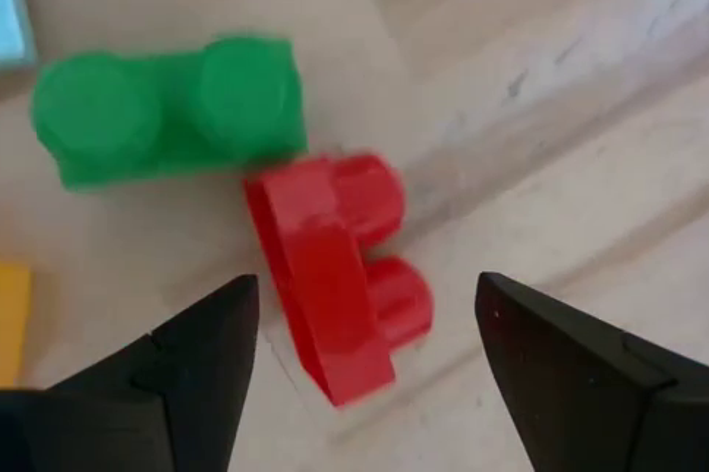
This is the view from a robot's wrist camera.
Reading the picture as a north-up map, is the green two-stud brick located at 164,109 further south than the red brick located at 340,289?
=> No
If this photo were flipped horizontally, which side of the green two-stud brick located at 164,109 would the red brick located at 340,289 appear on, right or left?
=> Left
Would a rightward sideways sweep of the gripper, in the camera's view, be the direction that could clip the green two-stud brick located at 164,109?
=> No
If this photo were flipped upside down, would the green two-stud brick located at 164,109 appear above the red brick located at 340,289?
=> No
